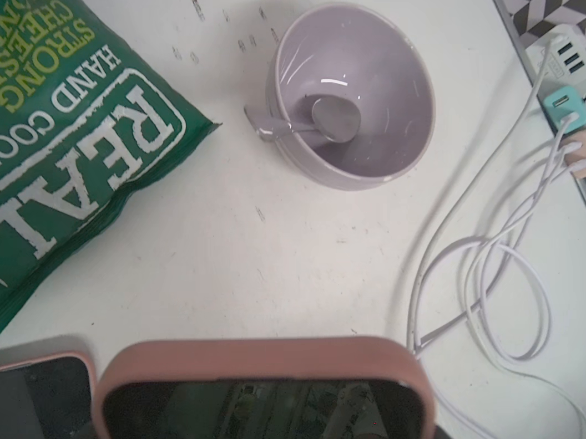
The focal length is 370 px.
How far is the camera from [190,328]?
0.766 ft

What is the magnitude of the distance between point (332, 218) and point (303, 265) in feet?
0.143

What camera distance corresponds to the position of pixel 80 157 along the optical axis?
18.1 cm

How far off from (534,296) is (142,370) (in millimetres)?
393

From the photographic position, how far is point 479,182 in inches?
14.80

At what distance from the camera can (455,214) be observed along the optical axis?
355 millimetres

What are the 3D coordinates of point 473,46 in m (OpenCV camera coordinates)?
(0.176, -0.165, 0.411)

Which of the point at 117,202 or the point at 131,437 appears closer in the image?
the point at 131,437

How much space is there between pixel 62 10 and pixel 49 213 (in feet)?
0.346

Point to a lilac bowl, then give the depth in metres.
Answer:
(388,57), 0.291 metres

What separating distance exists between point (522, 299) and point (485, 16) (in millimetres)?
272

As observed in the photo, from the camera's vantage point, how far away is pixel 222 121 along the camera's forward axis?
0.876ft

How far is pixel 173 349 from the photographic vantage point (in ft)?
0.250

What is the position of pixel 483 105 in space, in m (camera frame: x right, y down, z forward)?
(0.179, -0.105, 0.399)

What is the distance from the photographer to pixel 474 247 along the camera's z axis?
351 mm

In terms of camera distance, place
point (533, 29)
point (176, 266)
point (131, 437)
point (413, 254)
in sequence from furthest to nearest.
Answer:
point (533, 29)
point (413, 254)
point (176, 266)
point (131, 437)

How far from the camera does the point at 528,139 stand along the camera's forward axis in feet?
1.371

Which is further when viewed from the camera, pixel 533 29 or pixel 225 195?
pixel 533 29
